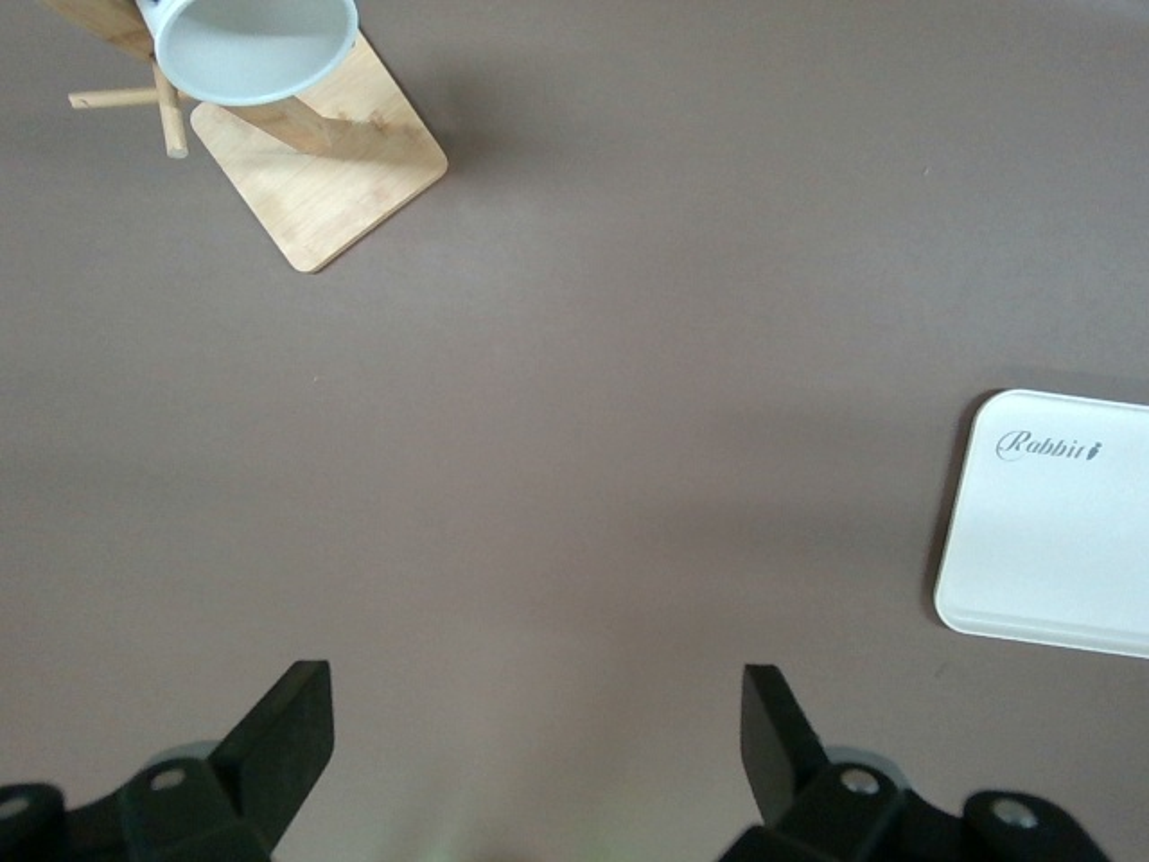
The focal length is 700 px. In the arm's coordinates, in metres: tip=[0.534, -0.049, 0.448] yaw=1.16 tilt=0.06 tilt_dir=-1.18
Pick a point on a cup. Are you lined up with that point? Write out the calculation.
Cup: at (228, 52)
Where the gripper would land: (590, 441)
Offset right in the picture ~ -0.157 m
Offset up in the picture ~ 0.222 m
Picture right, in the arm's axes = (cos(yaw), sin(yaw)) = (cos(1.16), sin(1.16)) = (0.399, 0.917)
Picture up, in the arm's axes = (-sin(yaw), cos(yaw)) = (-0.917, 0.399)
Move = offset right * picture right + offset up * picture up = -0.157 * (0.399, 0.917) + 0.222 * (-0.917, 0.399) = (-0.266, -0.055) m
Target = tip + move = (0.534, -0.049) + (-0.266, -0.055) = (0.268, -0.104) m
Length of the move = sqrt((-0.266)**2 + (-0.055)**2) = 0.272 m
Lined up (within 0.02 m)? 0.272 >= 0.02, so no
